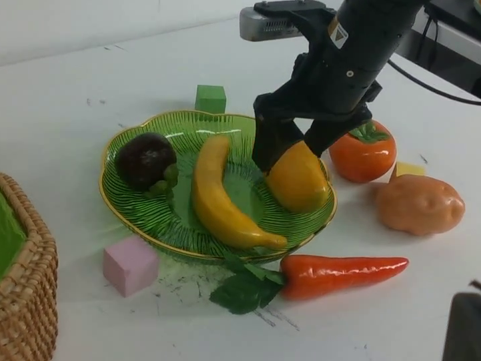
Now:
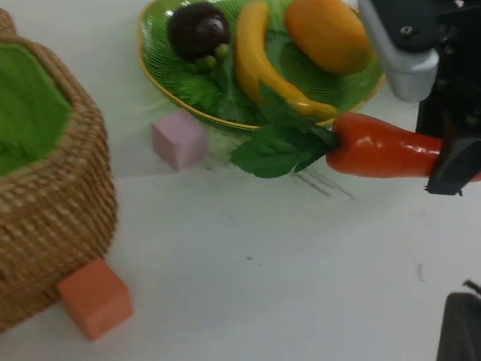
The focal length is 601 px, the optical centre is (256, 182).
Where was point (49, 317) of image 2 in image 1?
out of view
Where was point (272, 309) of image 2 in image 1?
out of view
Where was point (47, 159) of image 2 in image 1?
out of view
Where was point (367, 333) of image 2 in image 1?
out of view
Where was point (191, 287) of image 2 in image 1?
out of view
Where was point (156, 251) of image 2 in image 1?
out of view
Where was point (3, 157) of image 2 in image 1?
out of view
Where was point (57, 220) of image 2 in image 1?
out of view
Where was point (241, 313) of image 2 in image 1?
out of view
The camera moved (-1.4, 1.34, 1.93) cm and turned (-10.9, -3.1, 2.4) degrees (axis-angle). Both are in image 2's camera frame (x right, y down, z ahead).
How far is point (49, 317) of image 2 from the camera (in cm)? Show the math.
Match in image 1: out of view, so can't triangulate
Depth by eye ≈ 42.4 cm
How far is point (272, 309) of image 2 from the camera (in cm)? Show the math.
Match in image 1: out of view, so can't triangulate
Depth by eye ≈ 45.5 cm
